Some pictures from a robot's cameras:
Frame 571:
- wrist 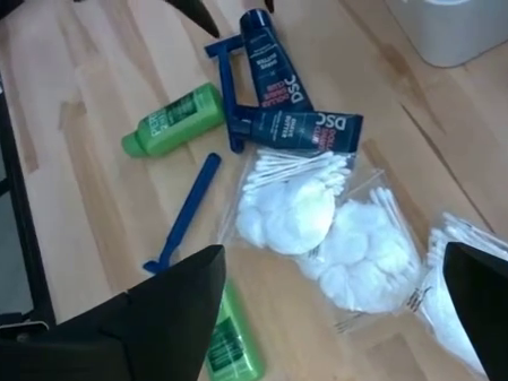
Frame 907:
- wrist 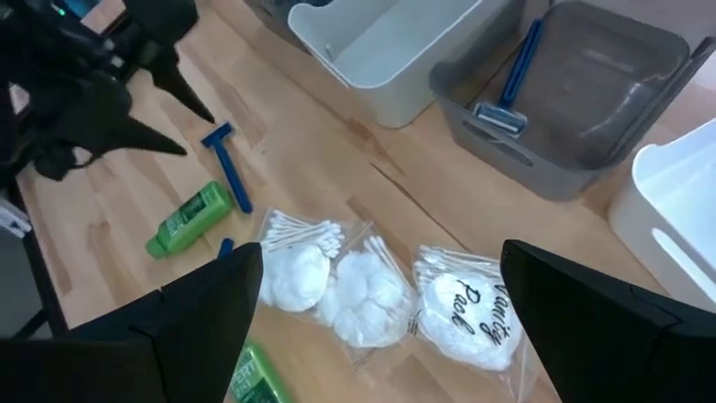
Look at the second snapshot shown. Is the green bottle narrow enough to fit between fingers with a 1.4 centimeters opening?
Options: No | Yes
No

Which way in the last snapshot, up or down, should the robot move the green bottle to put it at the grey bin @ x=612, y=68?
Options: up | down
up

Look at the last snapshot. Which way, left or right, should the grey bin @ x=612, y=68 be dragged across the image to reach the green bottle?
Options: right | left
left

